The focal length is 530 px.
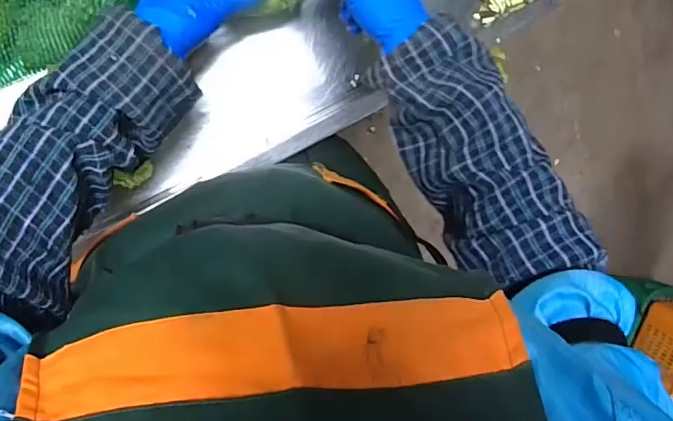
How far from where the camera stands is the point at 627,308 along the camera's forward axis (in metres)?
0.320

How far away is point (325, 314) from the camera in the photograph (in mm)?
234

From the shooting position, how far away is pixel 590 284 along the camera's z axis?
320 millimetres

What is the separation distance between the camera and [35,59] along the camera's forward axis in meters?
0.438

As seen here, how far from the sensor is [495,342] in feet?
0.763

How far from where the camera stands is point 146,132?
0.357 metres

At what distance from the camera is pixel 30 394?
0.203m

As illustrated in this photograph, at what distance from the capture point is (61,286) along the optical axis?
32.4 cm

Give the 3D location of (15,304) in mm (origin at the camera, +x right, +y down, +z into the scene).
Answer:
(-190, 66, 277)

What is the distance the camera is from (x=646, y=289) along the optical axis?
1605 mm
